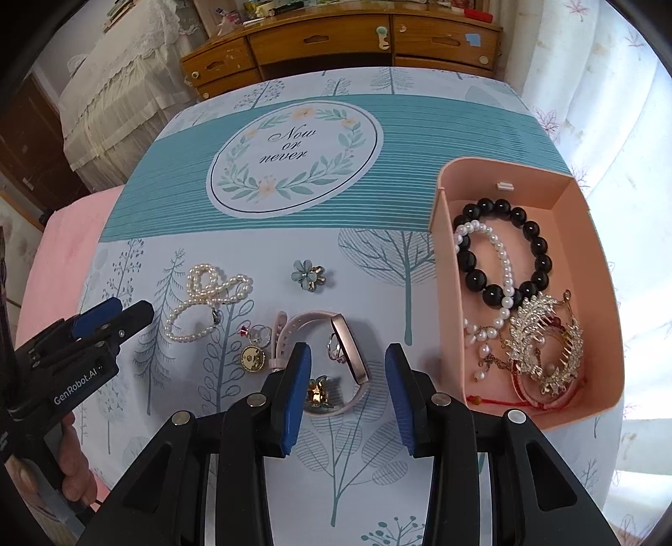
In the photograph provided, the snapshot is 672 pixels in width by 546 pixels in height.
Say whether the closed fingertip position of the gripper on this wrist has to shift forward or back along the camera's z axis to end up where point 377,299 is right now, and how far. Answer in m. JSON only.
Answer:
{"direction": "forward", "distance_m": 0.044}

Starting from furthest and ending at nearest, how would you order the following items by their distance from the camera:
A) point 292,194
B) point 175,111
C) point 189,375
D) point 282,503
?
point 175,111, point 292,194, point 189,375, point 282,503

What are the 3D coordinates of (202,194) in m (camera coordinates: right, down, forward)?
(-0.162, -0.106, 0.241)

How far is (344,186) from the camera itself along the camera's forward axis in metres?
0.214

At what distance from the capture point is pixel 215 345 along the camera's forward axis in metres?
0.176

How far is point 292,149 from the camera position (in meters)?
0.244

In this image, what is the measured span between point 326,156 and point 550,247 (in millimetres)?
225

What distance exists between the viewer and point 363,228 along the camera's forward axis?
19.5 centimetres

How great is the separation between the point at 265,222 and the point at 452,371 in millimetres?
184

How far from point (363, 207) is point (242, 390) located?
169 mm

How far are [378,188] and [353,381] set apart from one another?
15.5cm

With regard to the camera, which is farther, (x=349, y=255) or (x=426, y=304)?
(x=349, y=255)

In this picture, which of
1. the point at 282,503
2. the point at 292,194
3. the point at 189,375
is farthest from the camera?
the point at 292,194

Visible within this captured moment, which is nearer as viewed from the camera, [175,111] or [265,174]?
[265,174]

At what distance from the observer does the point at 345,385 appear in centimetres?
15.6

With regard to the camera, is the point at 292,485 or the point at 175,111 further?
the point at 175,111

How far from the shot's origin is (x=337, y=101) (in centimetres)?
27.4

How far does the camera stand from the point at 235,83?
71.9 centimetres

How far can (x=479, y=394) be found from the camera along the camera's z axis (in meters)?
0.139

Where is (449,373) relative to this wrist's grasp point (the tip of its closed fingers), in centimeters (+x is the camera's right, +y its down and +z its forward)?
(5.6, 1.0, 0.0)

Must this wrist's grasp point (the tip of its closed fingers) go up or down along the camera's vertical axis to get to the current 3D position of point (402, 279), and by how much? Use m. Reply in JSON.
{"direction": "up", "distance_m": 0.043}

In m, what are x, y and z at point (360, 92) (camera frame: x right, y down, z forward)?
(0.018, -0.270, 0.278)

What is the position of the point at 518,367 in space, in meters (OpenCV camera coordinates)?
(0.107, 0.049, 0.130)

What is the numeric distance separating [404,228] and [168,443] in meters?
0.193

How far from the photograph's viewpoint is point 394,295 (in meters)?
0.173

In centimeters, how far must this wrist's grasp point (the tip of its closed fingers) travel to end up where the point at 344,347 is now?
1.2

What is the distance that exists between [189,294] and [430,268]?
0.640 ft
